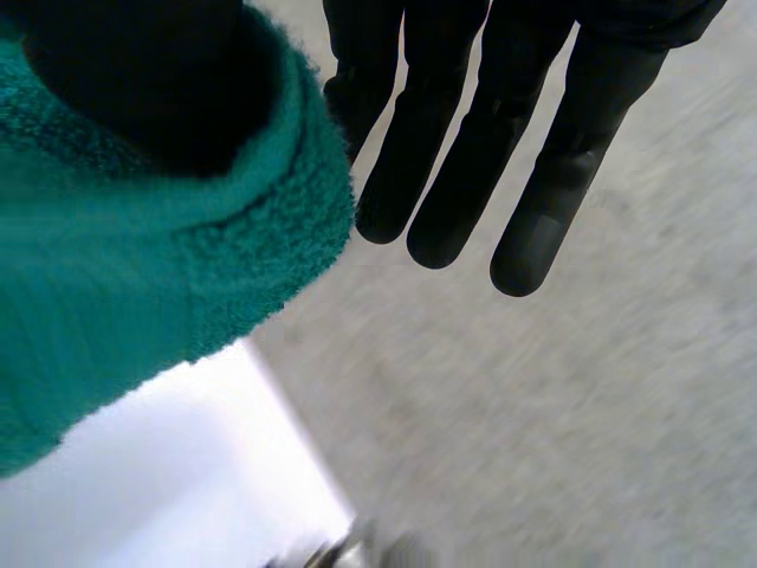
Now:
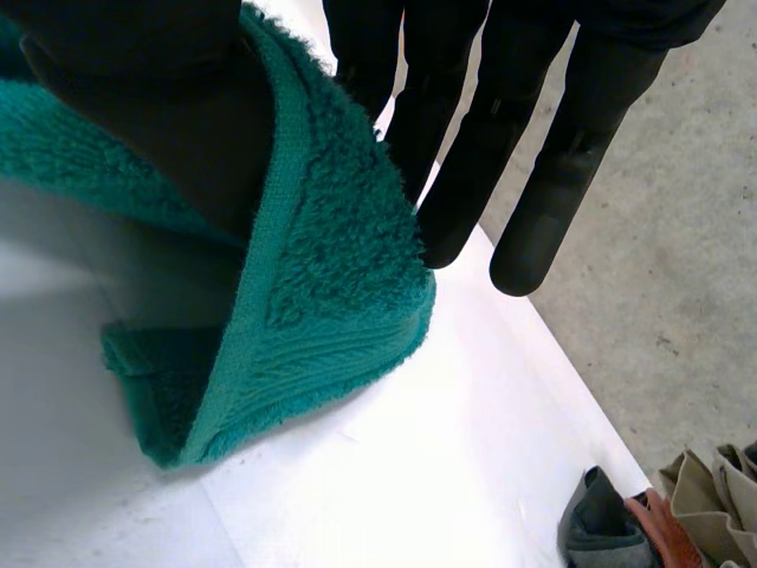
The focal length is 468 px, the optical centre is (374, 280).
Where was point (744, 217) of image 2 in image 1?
[428, 343]
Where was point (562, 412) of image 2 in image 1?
[269, 510]
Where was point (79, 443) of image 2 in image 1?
out of view
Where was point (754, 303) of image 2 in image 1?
[436, 407]
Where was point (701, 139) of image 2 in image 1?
[400, 282]
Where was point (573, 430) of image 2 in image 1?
[276, 525]
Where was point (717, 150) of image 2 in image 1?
[410, 292]
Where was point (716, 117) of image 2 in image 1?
[408, 268]
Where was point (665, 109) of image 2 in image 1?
[376, 257]
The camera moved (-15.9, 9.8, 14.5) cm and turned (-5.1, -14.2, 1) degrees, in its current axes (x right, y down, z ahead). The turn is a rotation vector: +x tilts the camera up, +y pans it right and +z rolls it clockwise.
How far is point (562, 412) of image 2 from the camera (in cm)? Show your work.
Match in image 1: (269, 510)
Lens distortion: small
Without the rotation = (269, 510) rotated by (5.1, 14.2, -1) degrees = (392, 456)
Disparity in x = 392 - 562 = -170 px
Pixels from centre = 392 - 374 = 18 px
Depth = (focal length * move right - pixels from centre * move ahead) / disparity = (468 * (-15.9) - 18 * 14.5) / (-170) = (-7441.2 - 261) / (-170) = -7702.2 / (-170) = 45.3 cm
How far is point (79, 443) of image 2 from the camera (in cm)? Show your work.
Match in image 1: out of view, so can't triangulate
Estimated depth: about 12.1 cm
